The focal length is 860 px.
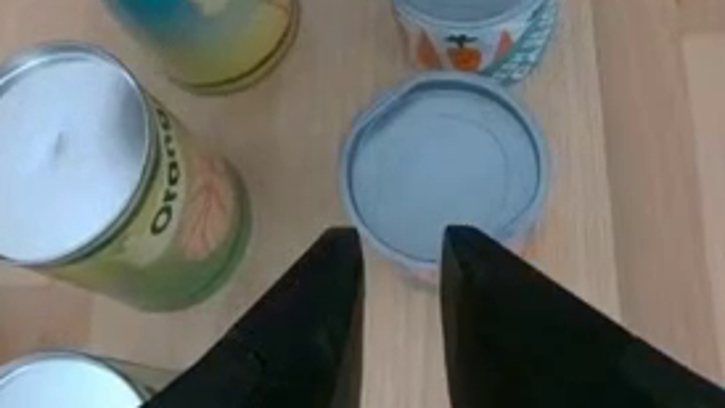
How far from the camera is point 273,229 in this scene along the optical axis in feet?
1.08

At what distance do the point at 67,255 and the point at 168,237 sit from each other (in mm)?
37

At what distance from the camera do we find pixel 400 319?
31.3 centimetres

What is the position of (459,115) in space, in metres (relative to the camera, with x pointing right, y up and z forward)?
(0.030, 0.029, 0.275)

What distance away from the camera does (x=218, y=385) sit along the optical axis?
0.07 meters

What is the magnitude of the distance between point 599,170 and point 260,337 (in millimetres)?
258

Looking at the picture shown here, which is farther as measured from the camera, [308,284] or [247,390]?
[308,284]

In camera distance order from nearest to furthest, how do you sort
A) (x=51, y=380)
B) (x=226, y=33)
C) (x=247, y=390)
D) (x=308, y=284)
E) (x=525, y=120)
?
(x=247, y=390), (x=308, y=284), (x=51, y=380), (x=525, y=120), (x=226, y=33)

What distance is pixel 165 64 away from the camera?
1.058 feet

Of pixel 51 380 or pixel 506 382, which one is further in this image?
pixel 51 380

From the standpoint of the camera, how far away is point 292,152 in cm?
33.7

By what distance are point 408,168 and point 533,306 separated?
0.19m

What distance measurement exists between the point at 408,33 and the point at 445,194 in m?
0.07

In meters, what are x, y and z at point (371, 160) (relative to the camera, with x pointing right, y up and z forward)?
(0.003, 0.014, 0.275)

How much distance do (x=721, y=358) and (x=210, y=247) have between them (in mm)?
194

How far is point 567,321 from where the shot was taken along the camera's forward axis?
0.265 ft

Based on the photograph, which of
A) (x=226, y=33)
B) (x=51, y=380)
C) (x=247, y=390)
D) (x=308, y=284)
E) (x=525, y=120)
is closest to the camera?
(x=247, y=390)

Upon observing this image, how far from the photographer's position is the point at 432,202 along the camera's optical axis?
10.62 inches

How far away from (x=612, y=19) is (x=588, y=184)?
0.10 m

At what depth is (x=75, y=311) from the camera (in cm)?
38.2

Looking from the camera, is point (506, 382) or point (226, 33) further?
point (226, 33)

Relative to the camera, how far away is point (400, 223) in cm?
26.9

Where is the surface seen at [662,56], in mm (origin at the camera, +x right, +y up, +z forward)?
(127, 63, 367)
